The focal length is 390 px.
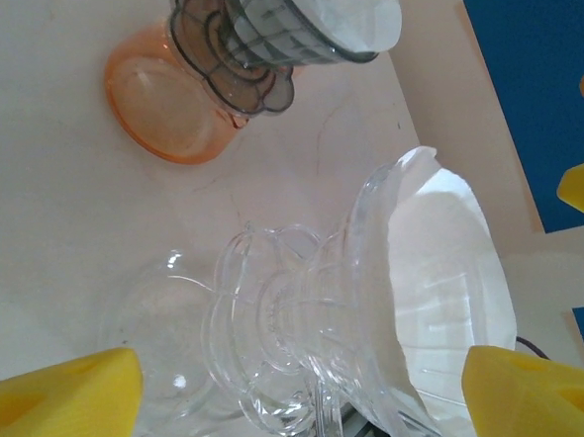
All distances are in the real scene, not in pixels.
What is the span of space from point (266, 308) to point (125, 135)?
171 mm

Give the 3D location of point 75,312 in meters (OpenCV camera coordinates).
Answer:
(-0.124, 0.054, 0.223)

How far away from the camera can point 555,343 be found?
0.633m

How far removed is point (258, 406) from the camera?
11.45 inches

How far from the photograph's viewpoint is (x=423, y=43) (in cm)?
70.3

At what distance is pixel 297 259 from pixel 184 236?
117 mm

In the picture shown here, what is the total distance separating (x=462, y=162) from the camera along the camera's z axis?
2.254 ft

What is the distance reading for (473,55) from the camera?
2.146ft

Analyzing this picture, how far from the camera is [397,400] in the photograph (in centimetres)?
10.1

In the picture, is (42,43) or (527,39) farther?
(527,39)

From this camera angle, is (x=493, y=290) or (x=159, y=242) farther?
(x=159, y=242)

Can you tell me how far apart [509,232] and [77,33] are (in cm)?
66.3

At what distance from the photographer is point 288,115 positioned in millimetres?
422

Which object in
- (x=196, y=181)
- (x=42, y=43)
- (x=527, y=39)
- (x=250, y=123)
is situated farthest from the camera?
(x=527, y=39)

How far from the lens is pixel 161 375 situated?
0.247m

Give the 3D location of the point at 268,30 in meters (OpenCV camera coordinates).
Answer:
(-0.012, -0.094, 0.194)

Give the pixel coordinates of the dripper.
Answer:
(285,321)

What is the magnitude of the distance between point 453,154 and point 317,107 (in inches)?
13.53
